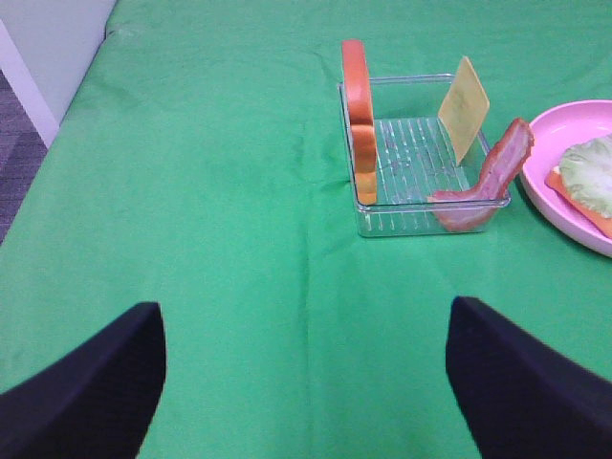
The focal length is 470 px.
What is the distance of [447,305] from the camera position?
1.304 feet

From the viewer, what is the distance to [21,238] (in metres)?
0.453

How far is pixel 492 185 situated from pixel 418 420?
212mm

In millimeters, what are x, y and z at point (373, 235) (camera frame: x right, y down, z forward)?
(65, 26, 444)

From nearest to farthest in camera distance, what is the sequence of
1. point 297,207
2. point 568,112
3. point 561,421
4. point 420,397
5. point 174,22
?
point 561,421
point 420,397
point 297,207
point 568,112
point 174,22

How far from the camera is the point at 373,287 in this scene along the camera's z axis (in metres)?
0.410

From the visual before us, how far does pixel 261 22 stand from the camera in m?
0.708

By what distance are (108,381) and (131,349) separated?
1.0 cm

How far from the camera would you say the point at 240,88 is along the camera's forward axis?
0.602 metres

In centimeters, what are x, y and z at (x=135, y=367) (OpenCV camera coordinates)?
(-3.6, 3.4, 10.0)

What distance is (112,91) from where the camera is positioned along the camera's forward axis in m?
0.603

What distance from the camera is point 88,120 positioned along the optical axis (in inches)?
22.26

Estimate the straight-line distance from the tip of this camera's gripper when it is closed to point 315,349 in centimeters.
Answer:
26.7

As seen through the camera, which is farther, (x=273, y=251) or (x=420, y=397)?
(x=273, y=251)

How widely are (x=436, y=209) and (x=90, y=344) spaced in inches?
14.13

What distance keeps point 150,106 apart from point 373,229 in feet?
1.062

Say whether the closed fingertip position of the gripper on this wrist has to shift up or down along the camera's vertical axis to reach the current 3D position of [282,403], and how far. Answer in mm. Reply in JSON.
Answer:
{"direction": "down", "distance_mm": 112}

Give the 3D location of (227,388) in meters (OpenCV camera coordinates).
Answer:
(-0.058, 0.136, 0.357)

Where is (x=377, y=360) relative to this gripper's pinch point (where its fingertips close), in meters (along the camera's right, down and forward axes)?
(0.057, 0.087, 0.248)

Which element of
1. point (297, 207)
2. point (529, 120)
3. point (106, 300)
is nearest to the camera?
point (106, 300)

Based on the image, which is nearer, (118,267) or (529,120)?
(118,267)

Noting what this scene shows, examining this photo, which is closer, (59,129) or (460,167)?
(460,167)

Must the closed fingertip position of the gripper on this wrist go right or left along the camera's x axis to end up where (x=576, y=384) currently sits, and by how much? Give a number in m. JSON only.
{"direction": "right", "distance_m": 0.045}

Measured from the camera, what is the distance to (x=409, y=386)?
1.164 ft

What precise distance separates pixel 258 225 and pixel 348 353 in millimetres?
152

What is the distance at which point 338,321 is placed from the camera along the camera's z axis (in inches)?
15.35

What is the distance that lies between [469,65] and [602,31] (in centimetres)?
34.7
